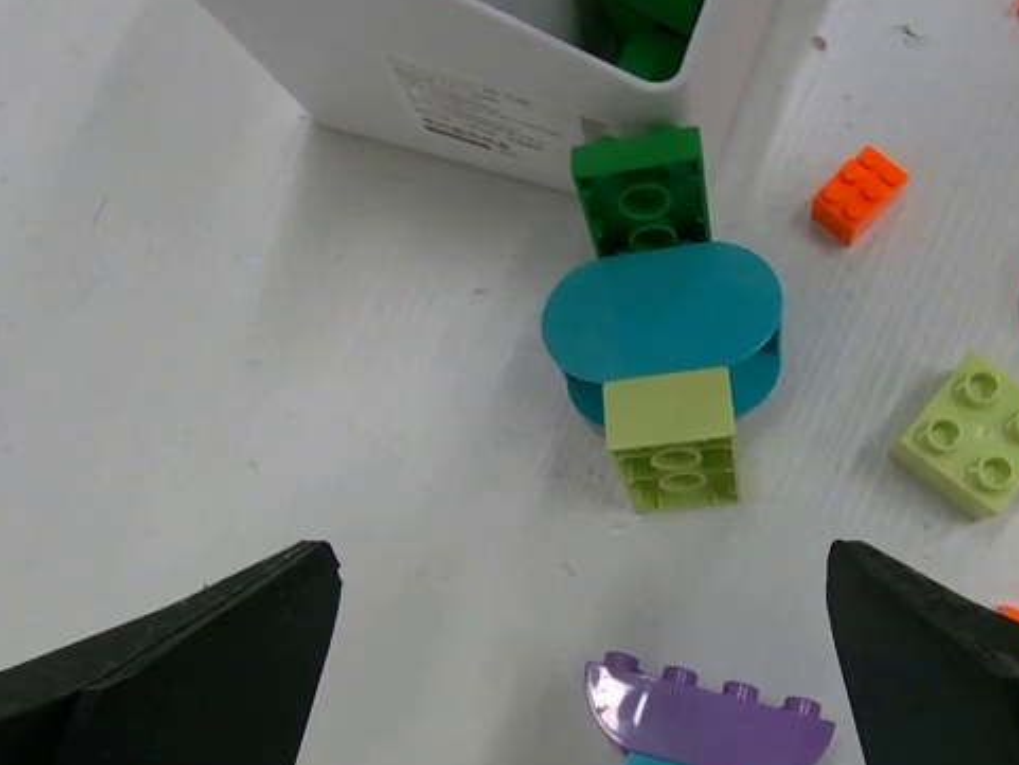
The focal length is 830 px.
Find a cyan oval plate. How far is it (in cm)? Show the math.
Position in the image: (683, 308)
Opposite edges: (545, 341), (780, 324)
Size in pixels = √((780 - 545)² + (341 - 324)²) = 236 px
Actual size ≈ 6.1 cm
Depth = focal length × actual size / size in pixels = 830 × 6.1 / 236 = 21.5 cm
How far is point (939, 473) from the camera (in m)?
0.217
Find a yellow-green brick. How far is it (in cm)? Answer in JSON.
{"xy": [975, 446], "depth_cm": 21.5}
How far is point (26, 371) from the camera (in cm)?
28.9
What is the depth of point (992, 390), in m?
0.215
